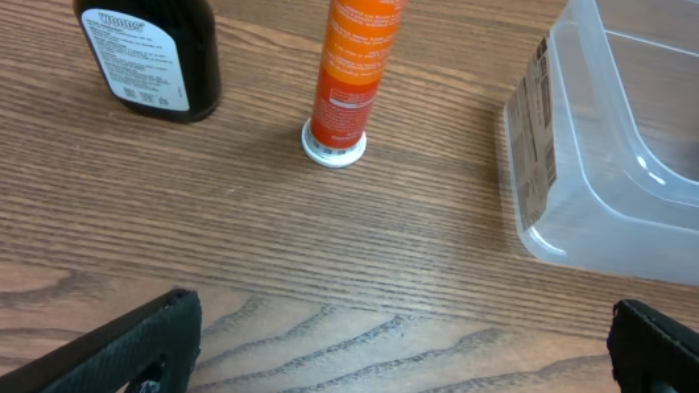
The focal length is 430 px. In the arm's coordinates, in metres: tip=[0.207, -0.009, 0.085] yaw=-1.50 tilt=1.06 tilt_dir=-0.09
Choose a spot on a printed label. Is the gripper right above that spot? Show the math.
Printed label: pixel (133, 45)
Where the gripper would land: (334, 372)
Gap right in the picture ≈ -0.098 m
Gap up in the picture ≈ 0.108 m
Picture right, in the arm's axes = (cos(yaw), sin(yaw)) = (cos(-1.50), sin(-1.50)) = (0.071, -0.997)
Picture up, in the arm's axes = (-sin(yaw), cos(yaw)) = (0.997, 0.071)
Move = gap right * picture right + gap up * picture up = -0.098 * (0.071, -0.997) + 0.108 * (0.997, 0.071) = (0.101, 0.105) m
New position = tip + move = (0.207, -0.009) + (0.101, 0.105) = (0.308, 0.096) m
Distance to move = sqrt(0.101^2 + 0.105^2) = 0.146 m
Lined up (within 0.02 m)? 0.146 >= 0.02, so no
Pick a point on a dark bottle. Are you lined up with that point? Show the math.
Dark bottle: pixel (143, 11)
Where the gripper would land: (334, 372)
Gap right in the picture ≈ -0.092 m
Gap up in the picture ≈ 0.109 m
Picture right, in the arm's axes = (cos(yaw), sin(yaw)) = (cos(-1.50), sin(-1.50)) = (0.071, -0.997)
Picture up, in the arm's axes = (-sin(yaw), cos(yaw)) = (0.997, 0.071)
Move = gap right * picture right + gap up * picture up = -0.092 * (0.071, -0.997) + 0.109 * (0.997, 0.071) = (0.102, 0.099) m
New position = tip + move = (0.207, -0.009) + (0.102, 0.099) = (0.309, 0.090) m
Distance to move = sqrt(0.102^2 + 0.099^2) = 0.142 m
Lined up (within 0.02 m)? 0.142 >= 0.02, so no
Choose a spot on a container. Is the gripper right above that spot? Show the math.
Container: pixel (687, 77)
Where the gripper would land: (334, 372)
Gap right in the picture ≈ 0.197 m
Gap up in the picture ≈ 0.167 m
Picture right, in the arm's axes = (cos(yaw), sin(yaw)) = (cos(-1.50), sin(-1.50)) = (0.071, -0.997)
Picture up, in the arm's axes = (-sin(yaw), cos(yaw)) = (0.997, 0.071)
Move = gap right * picture right + gap up * picture up = 0.197 * (0.071, -0.997) + 0.167 * (0.997, 0.071) = (0.180, -0.185) m
New position = tip + move = (0.207, -0.009) + (0.180, -0.185) = (0.387, -0.194) m
Distance to move = sqrt(0.180^2 + (-0.185)^2) = 0.258 m
Lined up (within 0.02 m)? 0.258 >= 0.02, so no
